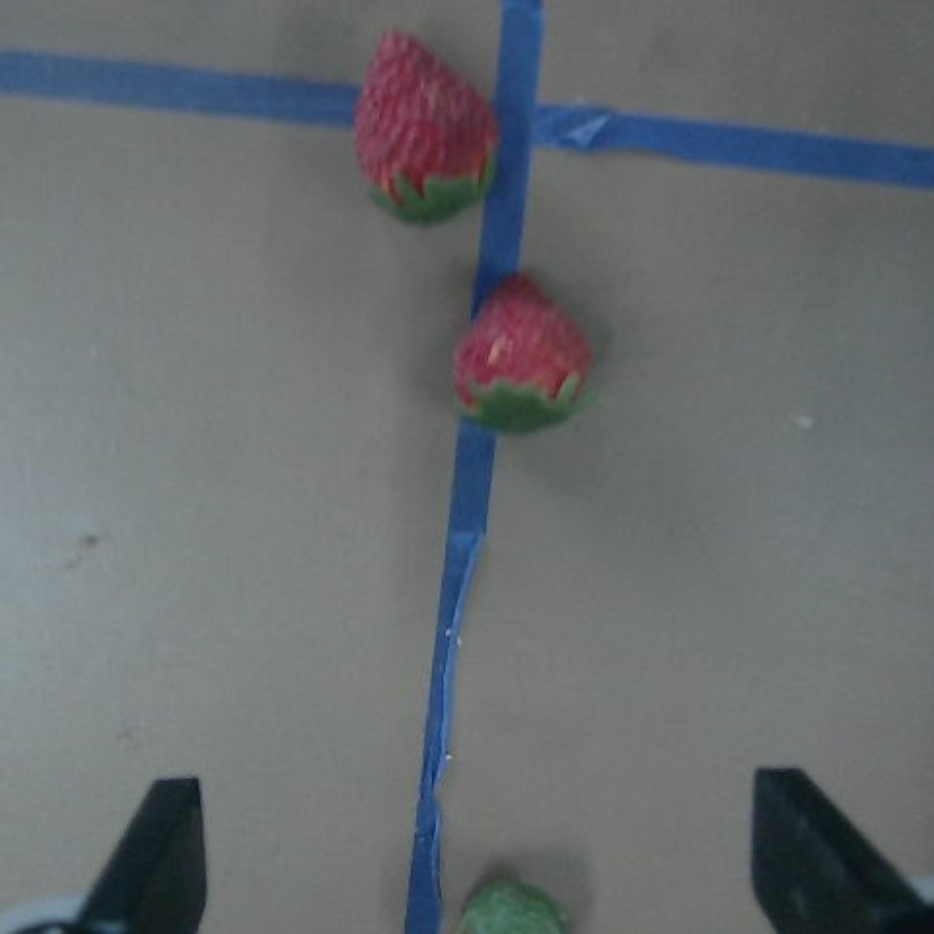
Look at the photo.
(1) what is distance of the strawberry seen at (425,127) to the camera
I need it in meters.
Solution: 0.185 meters.
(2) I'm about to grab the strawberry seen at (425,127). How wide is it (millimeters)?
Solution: 33 millimeters.
